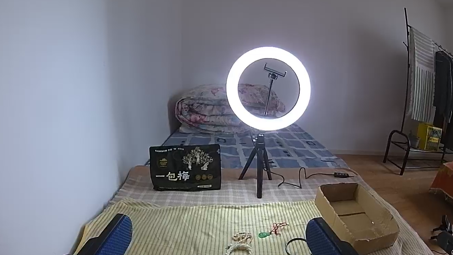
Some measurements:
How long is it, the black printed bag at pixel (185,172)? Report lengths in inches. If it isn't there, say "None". 9.2 inches
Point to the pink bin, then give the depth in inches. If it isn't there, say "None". None
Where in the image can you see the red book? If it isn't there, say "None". None
